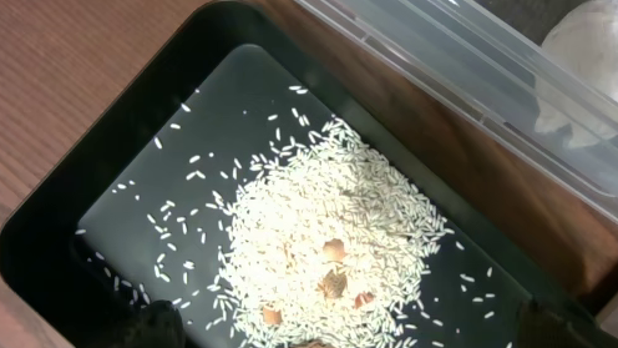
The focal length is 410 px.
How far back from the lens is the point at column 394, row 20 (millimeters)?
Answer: approximately 202mm
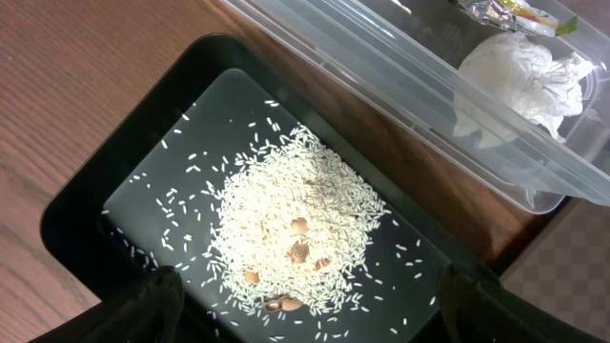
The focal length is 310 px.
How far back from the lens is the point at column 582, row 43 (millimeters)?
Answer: approximately 235mm
